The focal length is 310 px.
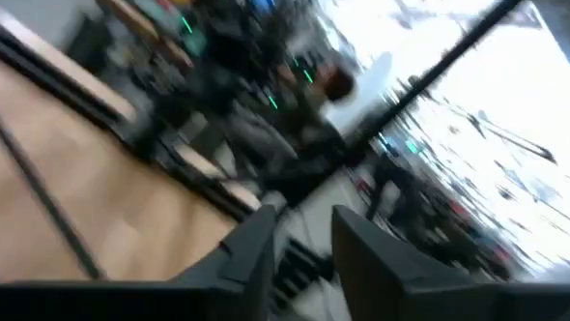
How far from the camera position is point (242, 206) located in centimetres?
83.2

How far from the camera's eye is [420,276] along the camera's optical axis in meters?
0.060

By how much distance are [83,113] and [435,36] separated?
437.4 cm

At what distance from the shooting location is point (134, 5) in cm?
165.7

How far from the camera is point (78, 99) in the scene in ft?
2.131

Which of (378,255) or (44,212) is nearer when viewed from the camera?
(378,255)

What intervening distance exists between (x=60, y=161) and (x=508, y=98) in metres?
4.268

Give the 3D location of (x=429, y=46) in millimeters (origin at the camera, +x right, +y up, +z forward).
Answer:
(1858, 1461, 4068)

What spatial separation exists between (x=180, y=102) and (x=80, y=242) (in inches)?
12.78

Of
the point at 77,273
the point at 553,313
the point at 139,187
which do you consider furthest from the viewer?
the point at 139,187

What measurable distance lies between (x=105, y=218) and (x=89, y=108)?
287 millimetres

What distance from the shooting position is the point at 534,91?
336.7 centimetres

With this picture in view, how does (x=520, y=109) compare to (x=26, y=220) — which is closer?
(x=26, y=220)

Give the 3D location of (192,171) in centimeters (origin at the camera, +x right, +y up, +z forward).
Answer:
(-22.0, -2.7, 74.0)

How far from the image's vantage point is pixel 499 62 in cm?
357.6

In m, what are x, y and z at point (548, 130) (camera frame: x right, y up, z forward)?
(2.821, 0.325, 3.380)

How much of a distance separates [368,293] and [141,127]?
27.52 inches

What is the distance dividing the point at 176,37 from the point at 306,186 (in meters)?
1.344

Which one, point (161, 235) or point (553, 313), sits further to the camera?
point (161, 235)

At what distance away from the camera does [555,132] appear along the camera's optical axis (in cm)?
339.4

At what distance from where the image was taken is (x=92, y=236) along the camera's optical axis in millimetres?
453

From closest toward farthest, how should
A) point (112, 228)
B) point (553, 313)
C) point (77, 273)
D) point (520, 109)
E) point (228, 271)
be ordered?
point (553, 313) → point (228, 271) → point (77, 273) → point (112, 228) → point (520, 109)

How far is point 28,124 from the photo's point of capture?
0.516 m
